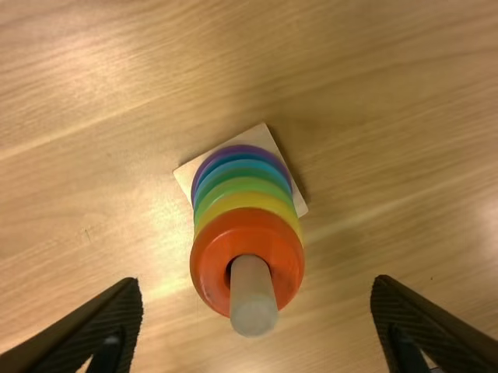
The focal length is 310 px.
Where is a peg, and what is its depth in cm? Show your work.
Pixel: (253, 298)
Endpoints: (230, 296), (275, 296)
Span in the image = 275 - 230 = 45 px
Actual span ≈ 1.4 cm
Distance = focal length * actual span / span in the image = 310 * 1.4 / 45 = 9.6 cm
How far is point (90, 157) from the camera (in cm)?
25.6
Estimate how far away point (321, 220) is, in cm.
27.7
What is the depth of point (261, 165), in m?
0.192
